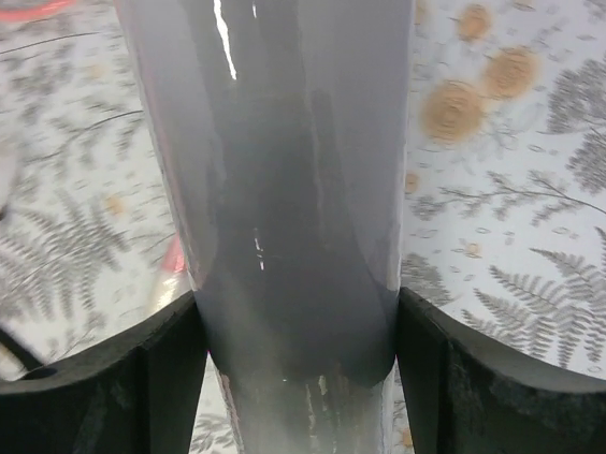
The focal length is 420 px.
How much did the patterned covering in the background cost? I can't tell that from the photo.
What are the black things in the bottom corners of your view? The fingers of my gripper.
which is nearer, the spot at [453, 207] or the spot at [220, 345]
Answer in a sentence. Checking the spot at [453, 207] against the spot at [220, 345], the one with less depth is the spot at [220, 345].
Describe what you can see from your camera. A long, smooth, shiny grey object runs down the middle of the view, between the black fingers of my gripper. Behind it is a blurry white surface with a plant-like pattern in purplish-grey and tan. Parts of a few other blurry things show on the left, including something red at the top.
